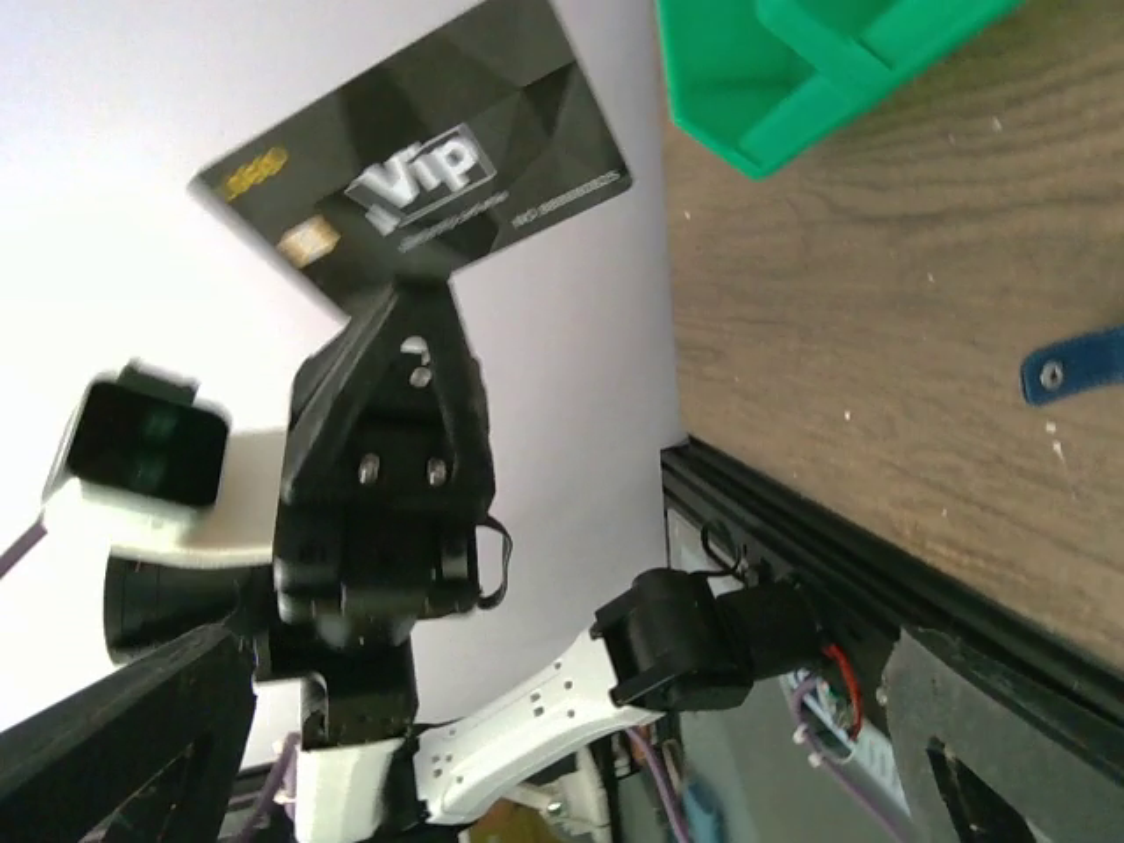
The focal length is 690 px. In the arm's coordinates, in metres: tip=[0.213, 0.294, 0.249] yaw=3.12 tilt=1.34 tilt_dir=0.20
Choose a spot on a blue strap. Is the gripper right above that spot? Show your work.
Blue strap: at (1079, 364)
Going straight down, the gripper lands: right of the image
Error right in the image ≈ -0.103 m
Error up in the image ≈ -0.043 m
Image right, in the arm's axes = (cos(yaw), sin(yaw)) = (cos(3.12), sin(3.12)) = (-1.000, 0.022)
Image up, in the arm's axes = (-sin(yaw), cos(yaw)) = (-0.022, -1.000)
Move = error right * image right + error up * image up = -0.103 * (-1.000, 0.022) + (-0.043) * (-0.022, -1.000) = (0.104, 0.041) m
Target = tip + move = (0.213, 0.294) + (0.104, 0.041) = (0.317, 0.335) m
Distance to move = sqrt(0.104^2 + 0.041^2) = 0.112 m
Lined up (within 0.02 m)? 0.112 >= 0.02, so no
